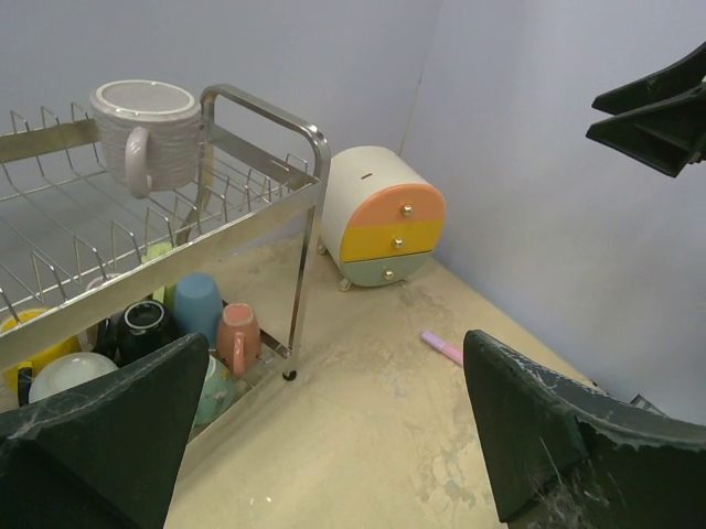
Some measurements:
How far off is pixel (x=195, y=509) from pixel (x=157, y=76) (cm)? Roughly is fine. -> 60 centimeters
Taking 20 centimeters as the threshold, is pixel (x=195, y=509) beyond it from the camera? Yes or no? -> yes
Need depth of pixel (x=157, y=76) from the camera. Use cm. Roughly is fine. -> 62 centimeters
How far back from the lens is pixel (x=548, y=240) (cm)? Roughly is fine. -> 87 centimeters
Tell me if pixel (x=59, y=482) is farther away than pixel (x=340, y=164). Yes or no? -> no
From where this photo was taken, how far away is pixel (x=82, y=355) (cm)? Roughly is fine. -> 52 centimeters
